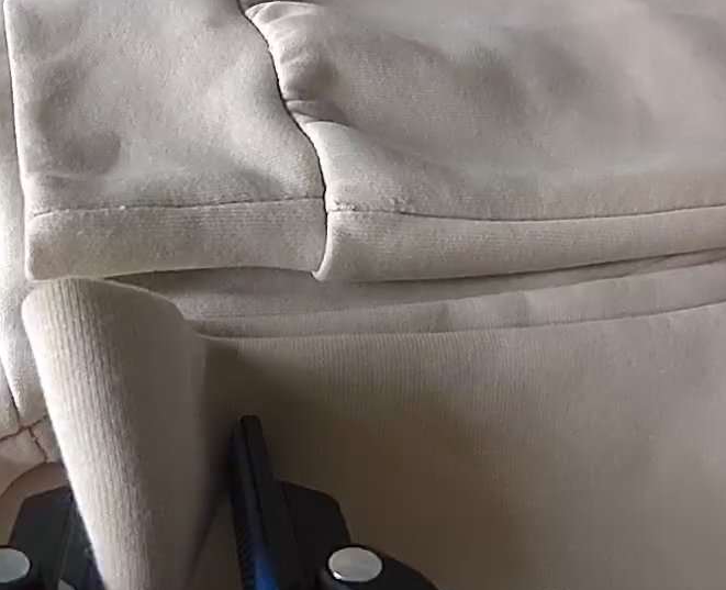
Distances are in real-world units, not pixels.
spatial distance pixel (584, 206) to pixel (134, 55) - 4.8 inches.
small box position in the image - Not in this picture.
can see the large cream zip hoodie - Yes.
